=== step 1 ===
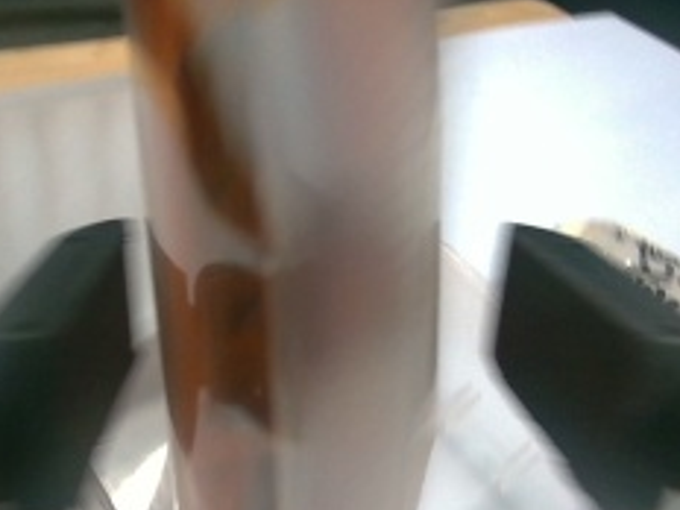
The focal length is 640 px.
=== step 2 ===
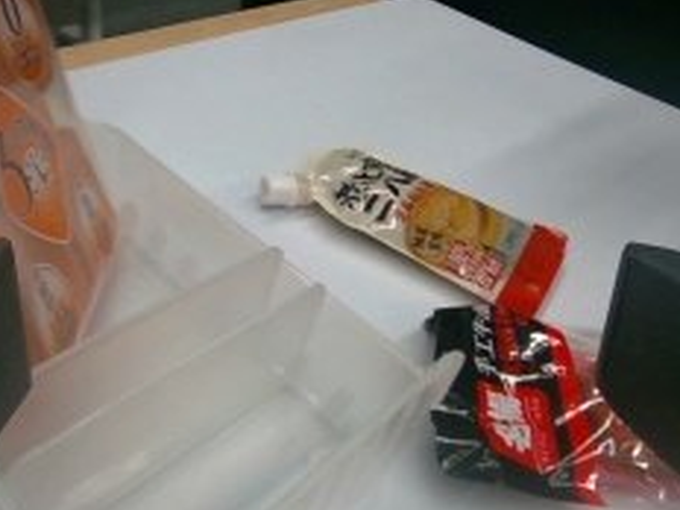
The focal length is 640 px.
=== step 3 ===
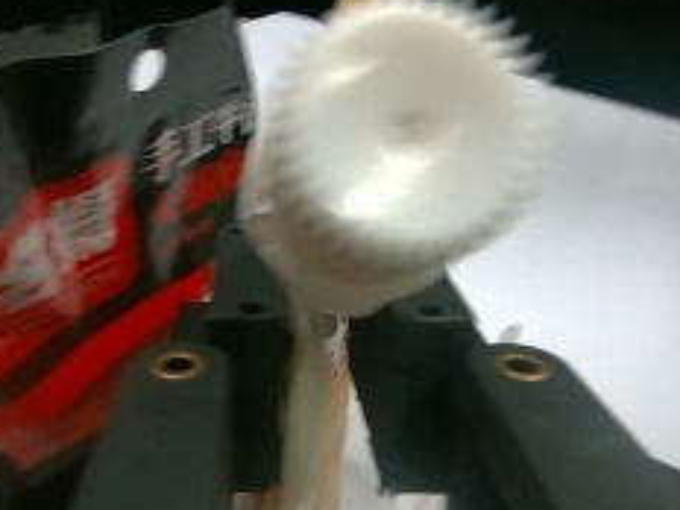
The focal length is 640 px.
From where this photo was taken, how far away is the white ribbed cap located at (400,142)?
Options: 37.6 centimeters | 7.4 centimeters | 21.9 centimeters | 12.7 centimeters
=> 7.4 centimeters
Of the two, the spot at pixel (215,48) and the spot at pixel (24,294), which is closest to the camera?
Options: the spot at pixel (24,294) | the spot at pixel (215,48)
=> the spot at pixel (24,294)
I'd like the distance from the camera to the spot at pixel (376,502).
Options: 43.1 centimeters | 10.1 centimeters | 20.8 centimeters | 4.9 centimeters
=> 20.8 centimeters
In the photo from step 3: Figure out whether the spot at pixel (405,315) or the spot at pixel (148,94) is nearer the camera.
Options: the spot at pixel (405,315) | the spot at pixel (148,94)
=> the spot at pixel (405,315)
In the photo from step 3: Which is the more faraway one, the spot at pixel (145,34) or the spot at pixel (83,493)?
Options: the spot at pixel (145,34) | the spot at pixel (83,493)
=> the spot at pixel (145,34)
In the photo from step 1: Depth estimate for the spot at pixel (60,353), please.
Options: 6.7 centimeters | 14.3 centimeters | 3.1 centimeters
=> 6.7 centimeters
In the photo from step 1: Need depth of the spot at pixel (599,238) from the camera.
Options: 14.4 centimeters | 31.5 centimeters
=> 31.5 centimeters
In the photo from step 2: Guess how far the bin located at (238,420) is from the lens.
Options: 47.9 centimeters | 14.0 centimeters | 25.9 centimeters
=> 25.9 centimeters
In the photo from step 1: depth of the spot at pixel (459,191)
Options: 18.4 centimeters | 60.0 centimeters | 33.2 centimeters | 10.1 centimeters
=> 33.2 centimeters
